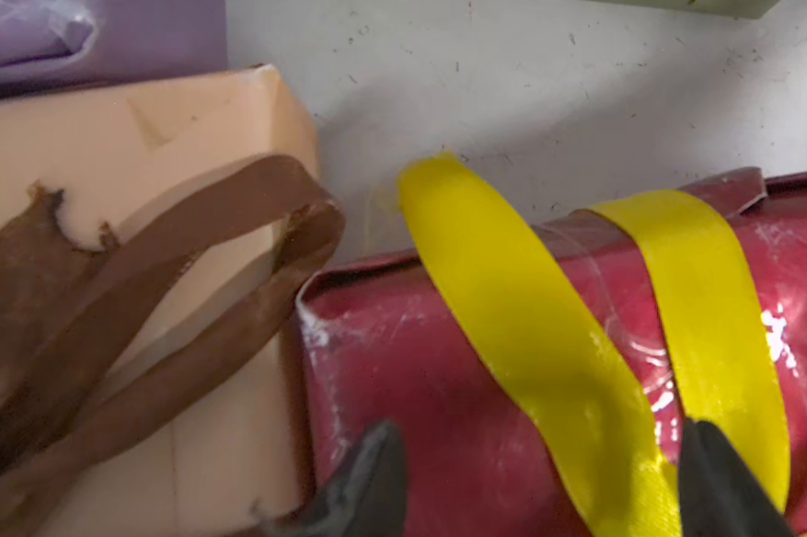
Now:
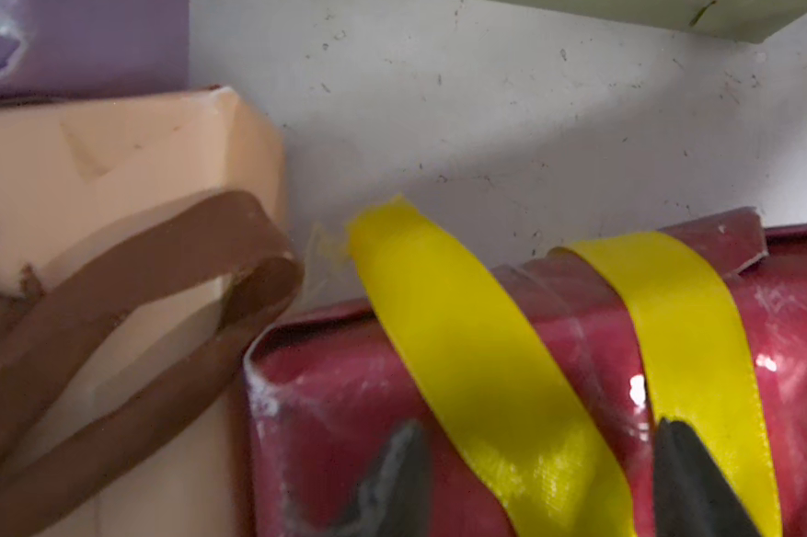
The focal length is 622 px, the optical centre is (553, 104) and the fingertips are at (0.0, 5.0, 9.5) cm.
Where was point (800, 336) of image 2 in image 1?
[799, 265]
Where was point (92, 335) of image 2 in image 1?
[163, 279]
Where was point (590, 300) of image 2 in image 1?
[605, 243]
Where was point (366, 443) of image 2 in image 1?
[406, 371]
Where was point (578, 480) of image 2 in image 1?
[602, 398]
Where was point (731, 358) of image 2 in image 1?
[735, 286]
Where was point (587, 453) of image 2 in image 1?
[610, 374]
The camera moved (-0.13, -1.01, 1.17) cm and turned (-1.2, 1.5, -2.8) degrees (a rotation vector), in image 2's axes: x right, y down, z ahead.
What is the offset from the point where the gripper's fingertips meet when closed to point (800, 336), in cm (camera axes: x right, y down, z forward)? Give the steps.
Match in image 1: (799, 265)
Lens distortion: small
With the camera's turn undone = (799, 265) rotated by (1.2, -1.5, 2.8) degrees = (771, 261)
Shift in y = 261 - 336 = -75 px
Pixels from centre = 261 - 104 = 157 px
Depth = (focal length * move down - pixels from centre * move ahead) / shift = (622 * (-1.01) - 157 * 1.17) / (-75) = (-628.22 - 183.69) / (-75) = -811.91 / (-75) = 10.8 cm
Right of the camera ~ 4.3 cm
Down from the camera ~ 3.8 cm
Offset = (right, down, depth) - fingertips = (4.3, 3.8, 10.8) - (0.0, 5.0, 9.5) = (4.3, -1.2, 1.3) cm
Between the fingers? no
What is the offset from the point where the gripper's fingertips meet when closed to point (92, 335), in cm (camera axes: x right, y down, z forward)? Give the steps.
Match in image 1: (163, 279)
Lens distortion: small
With the camera's turn undone = (163, 279) rotated by (1.2, -1.5, 2.8) degrees = (134, 248)
Shift in y = 248 - 335 = -87 px
Pixels from centre = 248 - 104 = 144 px
Depth = (focal length * move down - pixels from centre * move ahead) / shift = (622 * (-1.01) - 144 * 1.17) / (-87) = (-628.22 - 168.48) / (-87) = -796.7 / (-87) = 9.2 cm
Right of the camera ~ -6.8 cm
Down from the camera ~ 3.2 cm
Offset = (right, down, depth) - fingertips = (-6.8, 3.2, 9.2) - (0.0, 5.0, 9.5) = (-6.8, -1.8, -0.3) cm
Between the fingers? no
